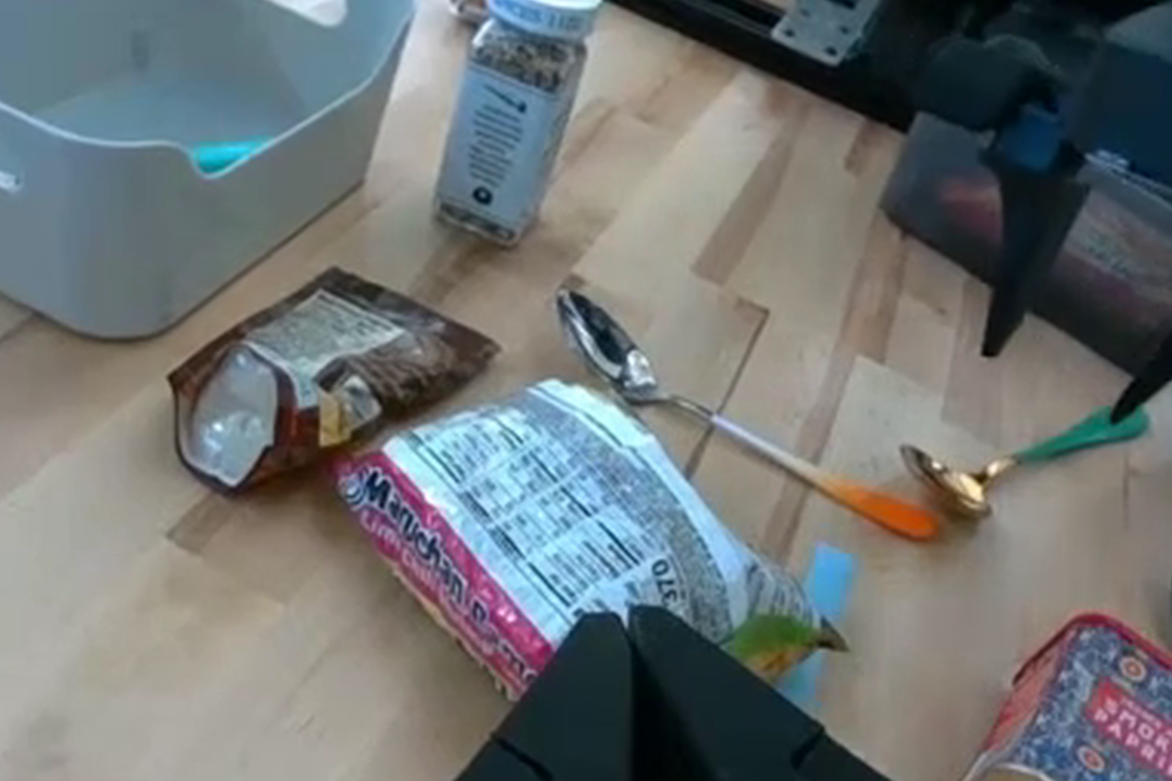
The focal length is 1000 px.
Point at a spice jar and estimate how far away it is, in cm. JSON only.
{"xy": [530, 47], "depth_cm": 38.4}
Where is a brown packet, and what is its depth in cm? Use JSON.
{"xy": [346, 358], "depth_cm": 34.8}
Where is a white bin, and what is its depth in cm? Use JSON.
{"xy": [44, 47], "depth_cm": 43.3}
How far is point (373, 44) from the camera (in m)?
0.418
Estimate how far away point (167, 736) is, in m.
0.254
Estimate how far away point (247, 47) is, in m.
0.432
